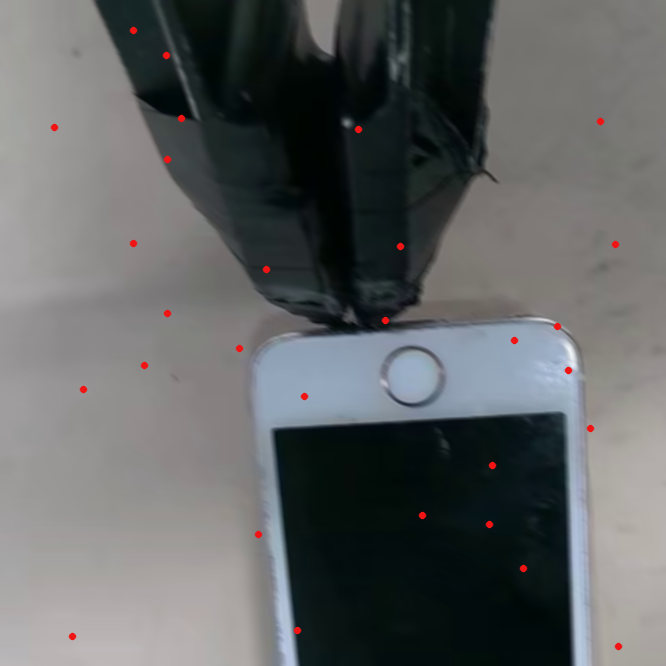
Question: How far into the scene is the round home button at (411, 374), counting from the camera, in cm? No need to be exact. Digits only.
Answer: 10

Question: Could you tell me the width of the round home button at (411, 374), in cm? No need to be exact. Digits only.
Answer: 1

